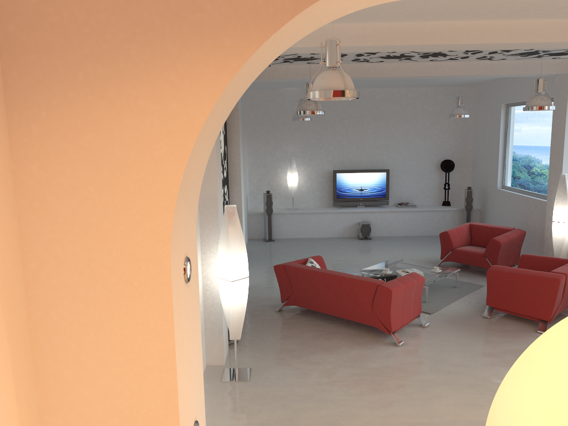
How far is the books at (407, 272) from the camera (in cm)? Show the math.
Endpoints: (395, 272), (423, 272)
Real span ≈ 42.5 cm
Span in the image = 423 - 395 = 28 px
Focal length ≈ 490 px
Distance = focal length * real span / span in the image = 490 * 42.5 / 28 = 743.8 cm
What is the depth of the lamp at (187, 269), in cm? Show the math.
Endpoints: (187, 256), (187, 283)
Real span ≈ 10.3 cm
Span in the image = 283 - 256 = 27 px
Distance = focal length * real span / span in the image = 490 * 10.3 / 27 = 186.9 cm
